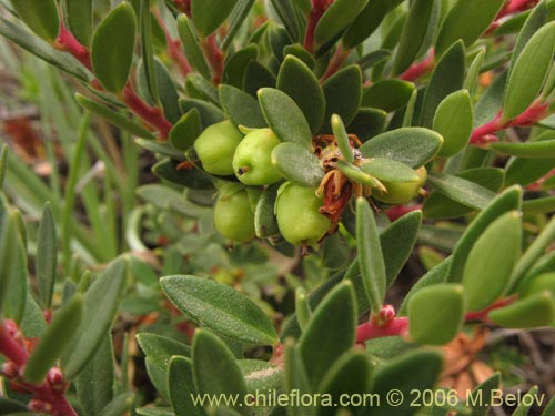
Operator: Give the depth of the leathery oval leaf at x=220, y=308 relative to the camera.
Options: 0.172 meters | 0.115 meters
Robot: 0.115 meters
Operator: Tell me how wide the red stem at x=514, y=122 is. Give it in m.
Robot: 0.003 meters.
Operator: The leathery oval leaf at x=220, y=308 width, in m?
Robot: 0.006 meters.
